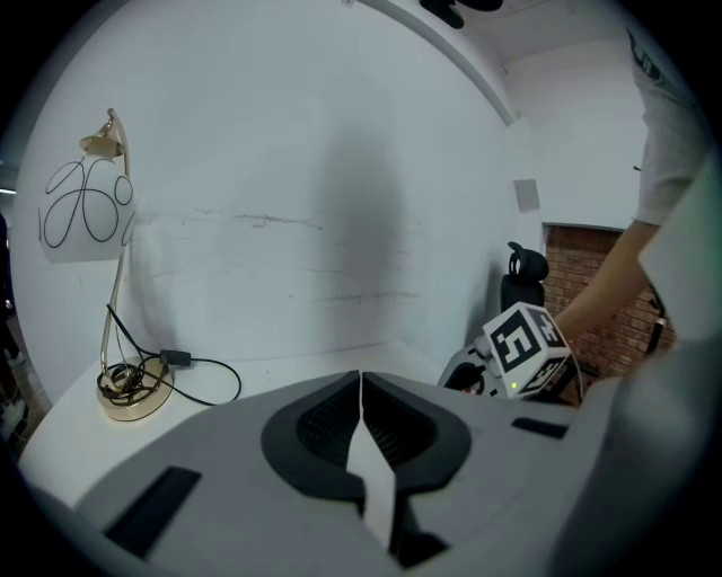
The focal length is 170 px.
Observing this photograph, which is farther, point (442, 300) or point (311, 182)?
point (442, 300)

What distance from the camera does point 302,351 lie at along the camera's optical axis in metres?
0.372

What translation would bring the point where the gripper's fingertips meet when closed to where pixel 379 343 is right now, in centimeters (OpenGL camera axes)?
(4.6, -10.7, -36.3)

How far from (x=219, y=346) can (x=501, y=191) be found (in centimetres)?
132.7

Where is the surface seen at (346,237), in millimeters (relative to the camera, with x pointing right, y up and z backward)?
(-31, 112, -369)

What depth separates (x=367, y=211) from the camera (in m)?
0.379

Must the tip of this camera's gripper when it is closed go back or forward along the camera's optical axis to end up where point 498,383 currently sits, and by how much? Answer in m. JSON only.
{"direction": "forward", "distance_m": 0.052}

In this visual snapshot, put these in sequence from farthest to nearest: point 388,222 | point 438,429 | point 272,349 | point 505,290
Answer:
1. point 505,290
2. point 388,222
3. point 272,349
4. point 438,429

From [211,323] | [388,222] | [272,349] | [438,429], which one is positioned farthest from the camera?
[388,222]

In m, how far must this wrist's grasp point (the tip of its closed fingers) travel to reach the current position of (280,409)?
0.068

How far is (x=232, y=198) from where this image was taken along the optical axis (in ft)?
0.822

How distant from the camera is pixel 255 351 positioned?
32.1 centimetres

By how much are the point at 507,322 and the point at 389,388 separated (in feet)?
0.598

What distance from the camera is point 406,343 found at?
52.9 cm

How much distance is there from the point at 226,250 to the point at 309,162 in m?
0.240

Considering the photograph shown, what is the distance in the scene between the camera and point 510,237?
845mm

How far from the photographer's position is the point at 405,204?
16.72 inches

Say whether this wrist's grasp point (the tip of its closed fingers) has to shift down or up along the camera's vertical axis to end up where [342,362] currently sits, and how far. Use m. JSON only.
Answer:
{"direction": "down", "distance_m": 0.120}

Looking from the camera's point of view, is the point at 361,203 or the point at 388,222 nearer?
the point at 361,203

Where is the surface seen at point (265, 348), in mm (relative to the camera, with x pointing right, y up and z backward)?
(-206, -134, -331)

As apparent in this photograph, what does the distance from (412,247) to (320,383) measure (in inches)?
17.57

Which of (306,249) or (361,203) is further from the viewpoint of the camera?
(361,203)

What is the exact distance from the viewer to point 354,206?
14.29 inches

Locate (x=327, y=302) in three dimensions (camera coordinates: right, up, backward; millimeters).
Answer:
(-74, -34, -378)

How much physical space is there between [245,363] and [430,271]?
556mm

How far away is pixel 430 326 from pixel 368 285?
309 mm

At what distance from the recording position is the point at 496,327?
0.175 m
